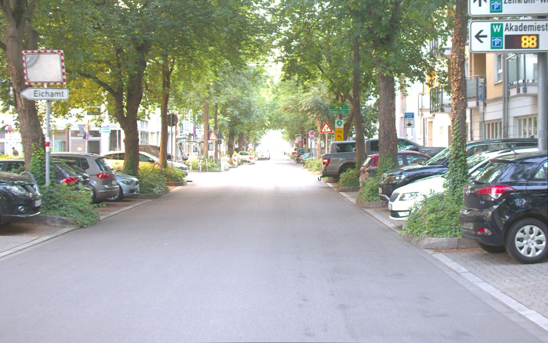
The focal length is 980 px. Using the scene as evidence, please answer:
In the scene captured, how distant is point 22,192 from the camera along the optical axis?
1862 cm

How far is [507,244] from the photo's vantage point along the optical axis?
1303 cm

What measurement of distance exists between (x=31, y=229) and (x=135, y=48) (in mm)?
10169

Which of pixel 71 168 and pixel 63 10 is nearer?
pixel 71 168

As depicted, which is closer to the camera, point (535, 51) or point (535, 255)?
point (535, 255)

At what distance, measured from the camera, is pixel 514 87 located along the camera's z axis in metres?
38.3

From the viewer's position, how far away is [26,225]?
66.0 feet

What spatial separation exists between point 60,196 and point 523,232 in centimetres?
1109

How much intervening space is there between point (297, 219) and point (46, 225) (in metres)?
5.73

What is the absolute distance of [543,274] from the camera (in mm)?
12334

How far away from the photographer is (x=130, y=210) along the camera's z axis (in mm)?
26608

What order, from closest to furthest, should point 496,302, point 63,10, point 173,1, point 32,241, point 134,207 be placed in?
1. point 496,302
2. point 32,241
3. point 63,10
4. point 134,207
5. point 173,1

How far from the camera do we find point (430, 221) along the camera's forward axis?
15866 millimetres

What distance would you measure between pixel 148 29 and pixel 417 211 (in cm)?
1412

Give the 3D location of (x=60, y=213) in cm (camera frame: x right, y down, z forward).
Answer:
(-445, 94, 2053)

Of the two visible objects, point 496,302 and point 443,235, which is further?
point 443,235

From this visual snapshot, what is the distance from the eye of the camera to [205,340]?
26.2ft

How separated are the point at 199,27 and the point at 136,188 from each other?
562 cm

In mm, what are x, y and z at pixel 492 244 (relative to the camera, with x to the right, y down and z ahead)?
(2991, 1030, 13256)

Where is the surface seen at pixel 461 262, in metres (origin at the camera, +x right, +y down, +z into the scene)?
(2.69, 1.33, 13.90)

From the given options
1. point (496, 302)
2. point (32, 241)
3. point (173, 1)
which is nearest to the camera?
point (496, 302)

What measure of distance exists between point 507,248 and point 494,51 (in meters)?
3.60

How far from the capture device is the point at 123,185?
96.7 feet
